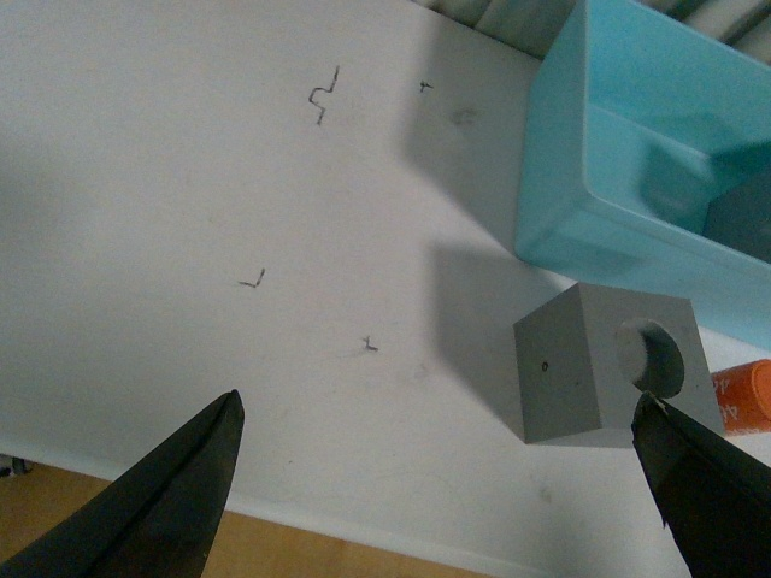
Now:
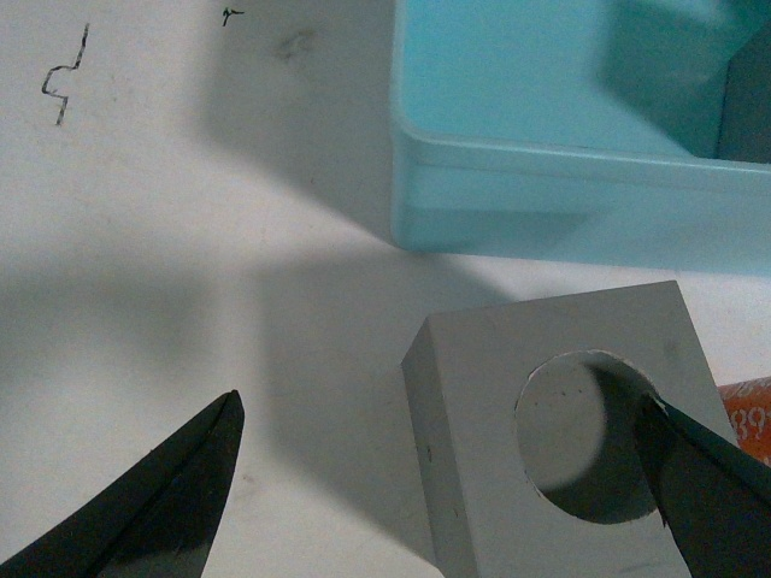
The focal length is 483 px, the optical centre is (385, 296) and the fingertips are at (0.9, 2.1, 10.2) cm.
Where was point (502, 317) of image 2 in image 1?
[611, 293]
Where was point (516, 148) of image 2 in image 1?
[632, 212]
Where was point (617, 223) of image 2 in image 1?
[655, 269]
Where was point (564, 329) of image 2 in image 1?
[638, 307]
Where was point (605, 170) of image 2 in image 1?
[668, 236]
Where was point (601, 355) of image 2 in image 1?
[653, 324]
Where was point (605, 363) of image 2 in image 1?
[652, 330]
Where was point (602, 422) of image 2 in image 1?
[646, 360]
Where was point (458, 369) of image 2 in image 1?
[590, 311]
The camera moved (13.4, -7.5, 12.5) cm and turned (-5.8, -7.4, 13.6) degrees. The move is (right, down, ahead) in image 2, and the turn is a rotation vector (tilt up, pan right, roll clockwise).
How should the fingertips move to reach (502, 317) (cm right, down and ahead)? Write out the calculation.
Same point in image 1: (611, 293)
Lens distortion: small
Without the rotation = (611, 293) rotated by (5.8, 7.4, -13.6) degrees = (681, 177)
Shift in x = 681 - 502 = 179 px
Pixels from centre = 681 - 385 = 296 px
Depth = (focal length * move right - pixels from centre * move ahead) / shift = (483 * 13.4 - 296 * 12.5) / 179 = (6472.2 - 3700) / 179 = 2772.2 / 179 = 15.5 cm
Right of the camera = (x - centre x) * depth / focal length = (502 - 385) * 15.5 / 483 = 3.8 cm
Down from the camera = (y - centre y) * depth / focal length = (317 - 296) * 15.5 / 483 = 0.7 cm
From the fingertips = (right, down, depth) - fingertips = (3.8, 0.7, 15.5) - (0.9, 2.1, 10.2) = (2.9, -1.4, 5.3) cm
If I closed now, would that point be between the fingertips? no
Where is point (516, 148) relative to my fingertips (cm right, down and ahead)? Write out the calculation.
Same point in image 1: (632, 212)
Lens distortion: small
Without the rotation = (632, 212) rotated by (5.8, 7.4, -13.6) degrees = (689, 82)
Shift in x = 689 - 516 = 173 px
Pixels from centre = 689 - 385 = 304 px
Depth = (focal length * move right - pixels from centre * move ahead) / shift = (483 * 13.4 - 304 * 12.5) / 173 = (6472.2 - 3800) / 173 = 2672.2 / 173 = 15.4 cm
Right of the camera = (x - centre x) * depth / focal length = (516 - 385) * 15.4 / 483 = 4.2 cm
Down from the camera = (y - centre y) * depth / focal length = (148 - 296) * 15.4 / 483 = -4.7 cm
From the fingertips = (right, down, depth) - fingertips = (4.2, -4.7, 15.4) - (0.9, 2.1, 10.2) = (3.3, -6.8, 5.2) cm
If I closed now, would that point be between the fingertips? no
